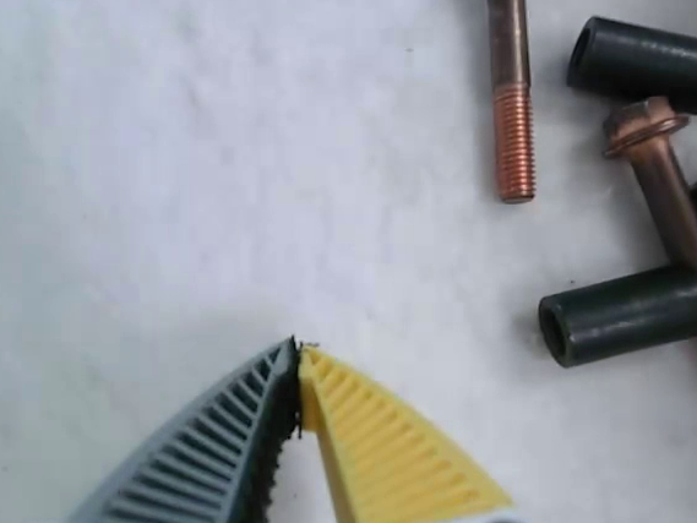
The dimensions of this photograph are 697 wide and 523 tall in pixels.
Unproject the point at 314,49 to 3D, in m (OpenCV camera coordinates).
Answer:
(-0.010, -0.060, 0.157)

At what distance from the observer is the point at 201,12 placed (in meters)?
0.16

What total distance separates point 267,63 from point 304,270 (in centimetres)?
6.0

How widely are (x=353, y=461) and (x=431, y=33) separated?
118 millimetres

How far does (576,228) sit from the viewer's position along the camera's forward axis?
14.5 centimetres

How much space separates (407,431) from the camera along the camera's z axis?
98 millimetres

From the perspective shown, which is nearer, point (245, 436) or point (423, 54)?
point (245, 436)

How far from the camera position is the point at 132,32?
0.16 m

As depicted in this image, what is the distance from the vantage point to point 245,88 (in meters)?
0.16

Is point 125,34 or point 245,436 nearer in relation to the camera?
point 245,436

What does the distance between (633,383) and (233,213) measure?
111mm

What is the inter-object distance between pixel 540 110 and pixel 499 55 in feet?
0.06

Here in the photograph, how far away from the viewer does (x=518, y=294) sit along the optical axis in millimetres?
143

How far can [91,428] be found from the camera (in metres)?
0.14

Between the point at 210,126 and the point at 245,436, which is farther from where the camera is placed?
the point at 210,126

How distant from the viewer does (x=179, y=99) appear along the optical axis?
0.16 m

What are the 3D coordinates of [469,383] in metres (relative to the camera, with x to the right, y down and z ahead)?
(0.031, 0.031, 0.140)

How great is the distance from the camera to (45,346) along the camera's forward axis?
146 mm

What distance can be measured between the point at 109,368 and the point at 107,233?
0.119 ft

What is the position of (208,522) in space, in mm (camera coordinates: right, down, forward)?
(-20, 38, 80)

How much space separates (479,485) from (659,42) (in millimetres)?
116
